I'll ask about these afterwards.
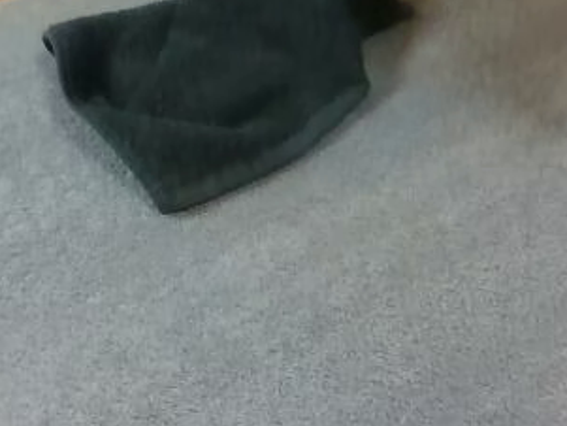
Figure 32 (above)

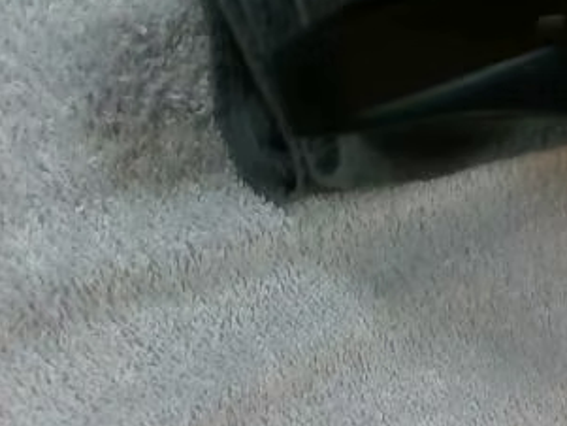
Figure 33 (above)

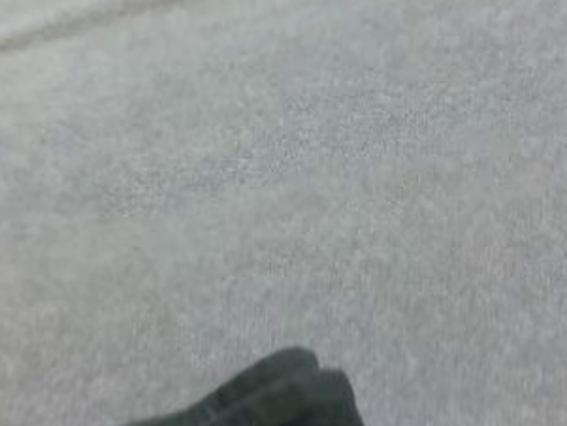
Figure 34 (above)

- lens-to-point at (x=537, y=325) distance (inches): 18.1
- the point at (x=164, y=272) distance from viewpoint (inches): 20.1
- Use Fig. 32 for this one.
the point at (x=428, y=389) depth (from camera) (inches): 18.6
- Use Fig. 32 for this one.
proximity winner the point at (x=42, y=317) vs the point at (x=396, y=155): point at (x=42, y=317)
